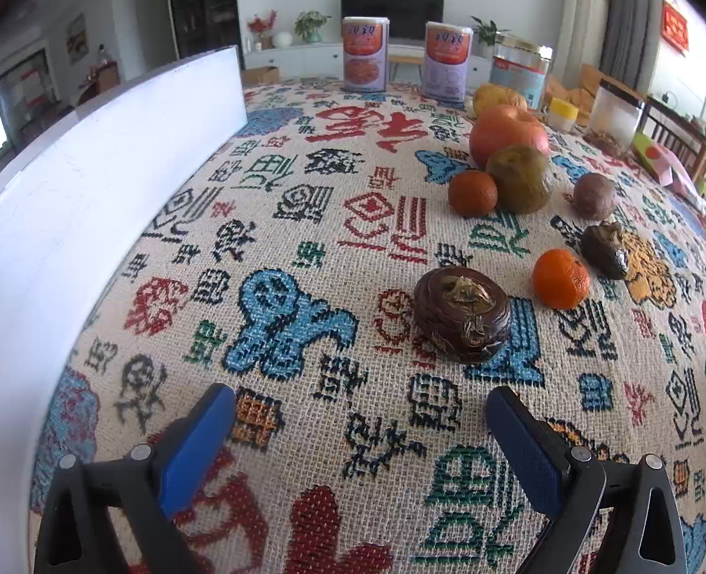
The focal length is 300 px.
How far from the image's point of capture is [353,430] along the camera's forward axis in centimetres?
10.4

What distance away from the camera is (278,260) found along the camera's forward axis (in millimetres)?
159

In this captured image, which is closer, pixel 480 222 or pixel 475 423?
pixel 475 423

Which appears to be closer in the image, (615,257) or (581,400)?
(581,400)

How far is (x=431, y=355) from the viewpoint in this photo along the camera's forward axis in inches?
4.87

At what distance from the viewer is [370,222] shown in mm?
179

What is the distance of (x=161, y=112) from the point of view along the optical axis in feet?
0.548

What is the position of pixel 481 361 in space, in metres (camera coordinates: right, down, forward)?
(0.052, 0.029, 0.111)

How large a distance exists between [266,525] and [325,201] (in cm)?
18.0

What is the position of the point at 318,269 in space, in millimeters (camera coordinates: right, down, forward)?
(-18, -9, 155)

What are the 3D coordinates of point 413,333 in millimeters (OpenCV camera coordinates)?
(27, 20, 131)

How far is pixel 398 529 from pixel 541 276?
0.432 ft

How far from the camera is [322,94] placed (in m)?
0.370

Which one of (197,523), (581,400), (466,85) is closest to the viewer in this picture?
(197,523)

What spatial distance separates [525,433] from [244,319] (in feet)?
0.408

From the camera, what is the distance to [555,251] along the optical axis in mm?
131

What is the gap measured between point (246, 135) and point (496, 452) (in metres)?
0.340

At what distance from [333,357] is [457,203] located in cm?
12.3

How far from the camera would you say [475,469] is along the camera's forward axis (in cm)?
9.2

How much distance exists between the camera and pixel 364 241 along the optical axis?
0.167 meters

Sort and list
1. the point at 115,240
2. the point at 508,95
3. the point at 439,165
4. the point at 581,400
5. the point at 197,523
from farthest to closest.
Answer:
the point at 508,95 → the point at 439,165 → the point at 115,240 → the point at 581,400 → the point at 197,523

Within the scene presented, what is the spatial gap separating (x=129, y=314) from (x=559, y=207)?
310mm
